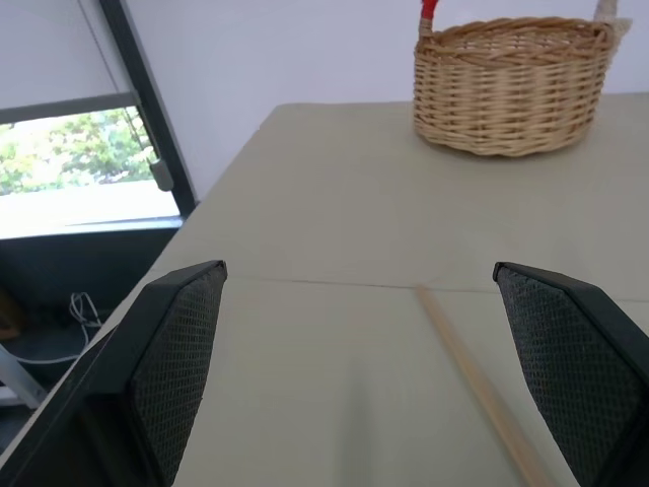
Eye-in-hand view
Need depth of point column 476, row 403 from the camera. In millimeters, please. Roughly is fine. Just the number. 210
I want to know how far point column 476, row 403 is from point column 598, row 430. In millimeters, please. Roughly is fine. Just the number. 160
Give me the range from the camera to point column 620, row 453. In millimeters, please. Roughly is fine. Just the number. 60
